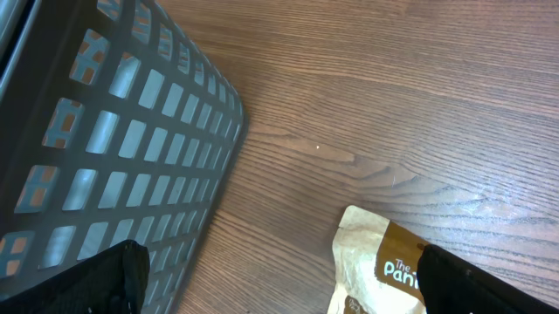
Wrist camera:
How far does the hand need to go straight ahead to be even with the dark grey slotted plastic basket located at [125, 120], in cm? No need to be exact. About 10 cm.
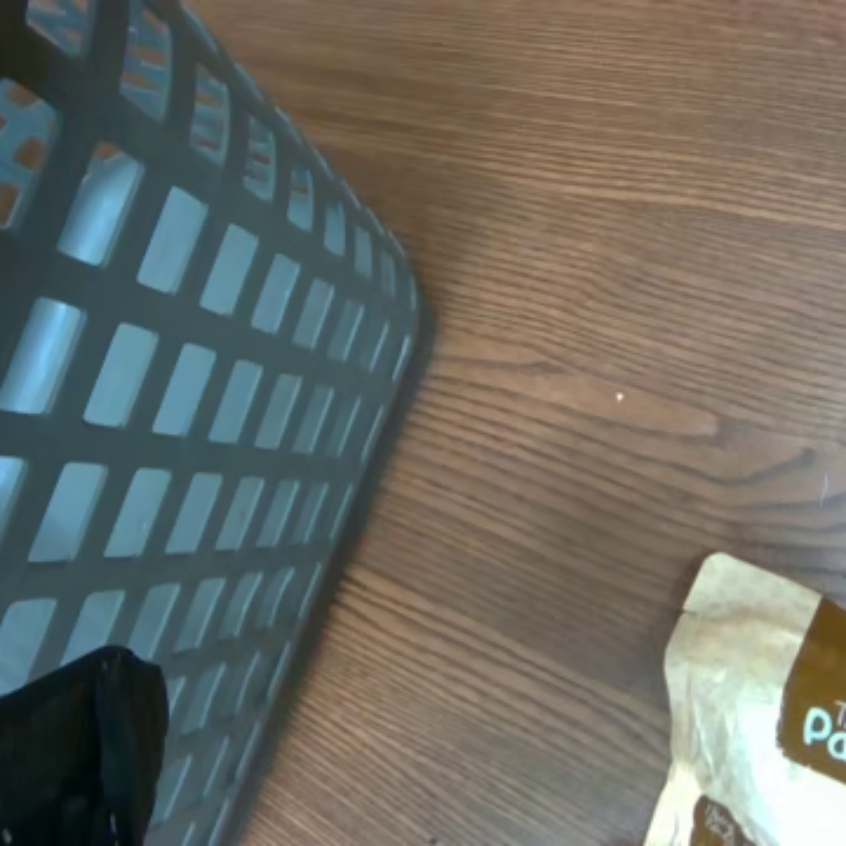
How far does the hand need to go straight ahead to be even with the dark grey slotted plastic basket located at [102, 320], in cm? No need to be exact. About 10 cm.
